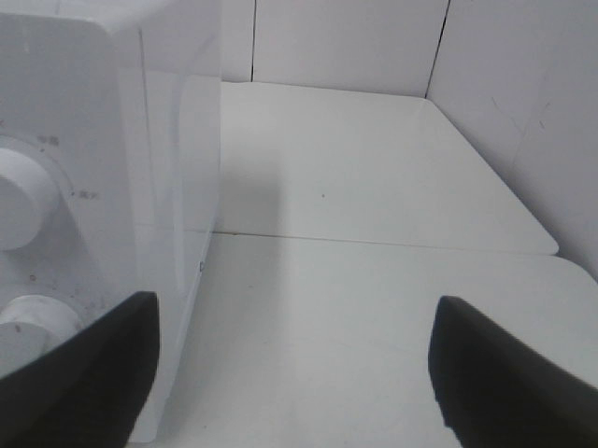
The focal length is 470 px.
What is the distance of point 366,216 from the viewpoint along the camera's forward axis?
1.700 ft

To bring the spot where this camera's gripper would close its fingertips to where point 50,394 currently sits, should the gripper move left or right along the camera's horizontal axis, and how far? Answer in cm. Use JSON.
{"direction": "left", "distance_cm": 3.7}

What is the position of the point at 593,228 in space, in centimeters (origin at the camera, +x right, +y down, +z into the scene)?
(29.2, 2.1, 46.8)

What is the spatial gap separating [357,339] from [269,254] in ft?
0.41

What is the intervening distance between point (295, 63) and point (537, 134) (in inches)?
17.07

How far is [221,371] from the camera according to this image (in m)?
0.33

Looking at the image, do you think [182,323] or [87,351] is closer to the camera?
[87,351]

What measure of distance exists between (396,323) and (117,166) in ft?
0.93

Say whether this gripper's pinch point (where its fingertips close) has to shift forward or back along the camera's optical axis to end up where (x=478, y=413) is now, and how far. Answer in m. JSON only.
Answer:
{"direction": "back", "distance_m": 0.023}

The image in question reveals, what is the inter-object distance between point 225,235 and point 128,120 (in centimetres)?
29.4

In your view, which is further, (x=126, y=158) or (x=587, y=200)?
(x=587, y=200)

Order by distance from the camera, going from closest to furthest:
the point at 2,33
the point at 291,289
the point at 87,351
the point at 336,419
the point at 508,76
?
the point at 87,351
the point at 2,33
the point at 336,419
the point at 291,289
the point at 508,76

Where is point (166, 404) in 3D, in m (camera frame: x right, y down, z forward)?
(-0.086, 0.128, 0.305)

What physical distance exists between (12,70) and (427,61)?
2.606ft

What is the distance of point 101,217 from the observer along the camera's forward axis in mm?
192

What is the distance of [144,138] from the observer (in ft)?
0.65

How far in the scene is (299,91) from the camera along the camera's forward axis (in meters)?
0.86

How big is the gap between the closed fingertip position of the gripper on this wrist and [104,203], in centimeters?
10.9

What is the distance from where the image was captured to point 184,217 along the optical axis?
288mm

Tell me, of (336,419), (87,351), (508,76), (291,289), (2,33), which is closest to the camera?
(87,351)

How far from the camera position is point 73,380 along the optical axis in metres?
0.07

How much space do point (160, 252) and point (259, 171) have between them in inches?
13.41

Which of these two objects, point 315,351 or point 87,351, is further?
point 315,351

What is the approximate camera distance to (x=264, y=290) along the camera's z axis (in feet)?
1.34

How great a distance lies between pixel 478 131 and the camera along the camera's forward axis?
69.9cm

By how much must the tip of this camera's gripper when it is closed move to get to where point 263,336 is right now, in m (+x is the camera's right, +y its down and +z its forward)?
(-0.029, 0.070, 0.244)

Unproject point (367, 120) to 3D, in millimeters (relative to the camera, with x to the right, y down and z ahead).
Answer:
(112, -142, 768)
